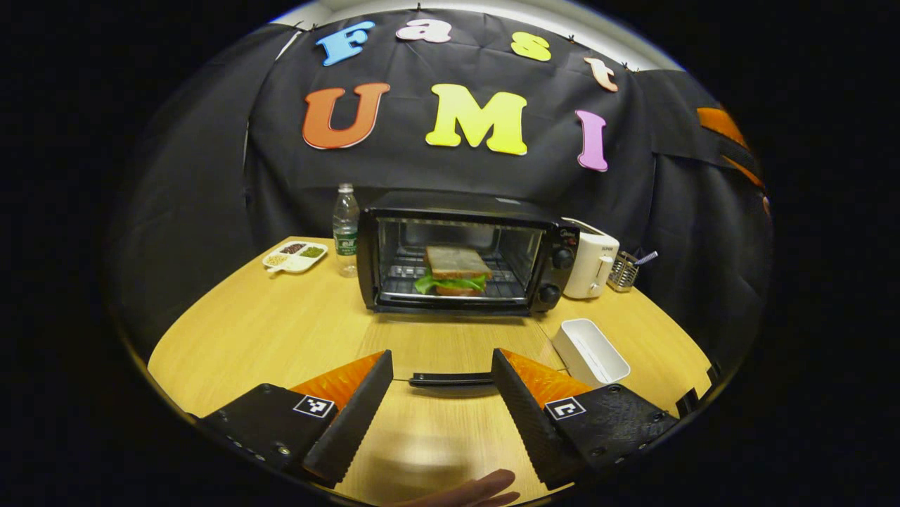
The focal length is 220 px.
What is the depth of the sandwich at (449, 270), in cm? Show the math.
Physical size ≈ 10.4 cm
Opposite edges: (426, 270), (492, 272)
Size in the image = √((492 - 426)² + (272 - 270)²) = 66 px
Depth = focal length × physical size / size in the image = 220 × 10.4 / 66 = 34.7 cm
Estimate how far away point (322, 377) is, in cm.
9.5
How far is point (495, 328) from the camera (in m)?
0.346
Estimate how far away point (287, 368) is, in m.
0.207
